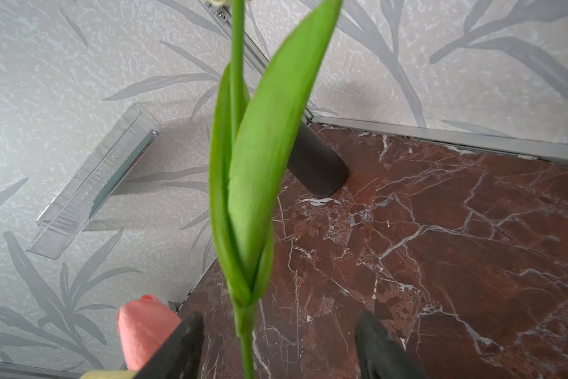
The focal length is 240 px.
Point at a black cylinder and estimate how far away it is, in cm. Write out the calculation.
Pixel: (317, 166)
Edge pixels: (297, 178), (328, 146)
Size in pixels = sqrt((328 - 297)^2 + (178 - 146)^2) = 45 px
Physical size ≈ 9.0 cm
Depth = focal length * physical size / size in pixels = 240 * 9.0 / 45 = 48.0 cm
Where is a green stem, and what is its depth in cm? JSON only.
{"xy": [236, 108], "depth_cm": 9.3}
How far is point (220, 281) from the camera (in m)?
0.65
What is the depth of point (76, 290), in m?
0.66
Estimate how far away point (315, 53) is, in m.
0.07
